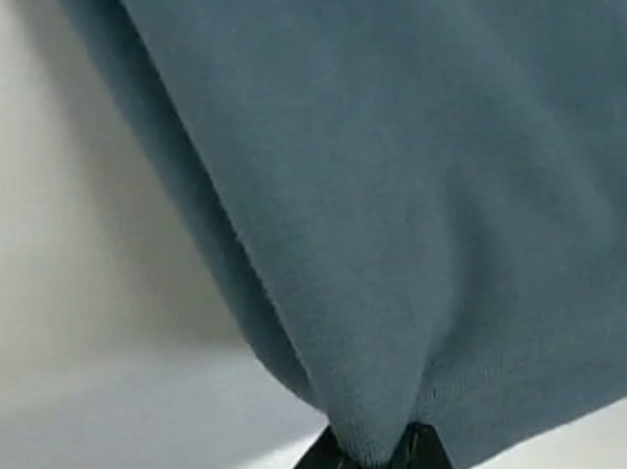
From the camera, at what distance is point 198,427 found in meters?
0.192

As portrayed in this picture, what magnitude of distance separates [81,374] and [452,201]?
0.085 m

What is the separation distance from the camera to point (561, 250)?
0.627ft

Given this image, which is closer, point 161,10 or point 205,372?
point 161,10

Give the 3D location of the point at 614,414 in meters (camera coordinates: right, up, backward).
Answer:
(0.085, -0.051, -0.235)

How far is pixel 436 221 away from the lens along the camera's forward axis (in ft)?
0.602

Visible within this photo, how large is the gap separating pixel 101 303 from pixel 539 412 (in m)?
0.094

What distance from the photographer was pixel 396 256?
176 mm

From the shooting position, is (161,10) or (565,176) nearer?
(161,10)

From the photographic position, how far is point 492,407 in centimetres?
17.4

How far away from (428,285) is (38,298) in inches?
3.04

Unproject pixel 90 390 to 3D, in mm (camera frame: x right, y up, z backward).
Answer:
(-46, -32, -183)

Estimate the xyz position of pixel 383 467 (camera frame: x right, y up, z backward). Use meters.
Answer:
(0.011, -0.036, -0.131)

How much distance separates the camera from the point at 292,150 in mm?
172

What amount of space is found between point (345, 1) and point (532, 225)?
61mm

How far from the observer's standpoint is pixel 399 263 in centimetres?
17.6

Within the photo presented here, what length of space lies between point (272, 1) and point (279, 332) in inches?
2.53

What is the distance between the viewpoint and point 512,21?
198 mm

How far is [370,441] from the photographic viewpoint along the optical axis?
5.29 inches

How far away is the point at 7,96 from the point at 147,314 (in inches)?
1.93
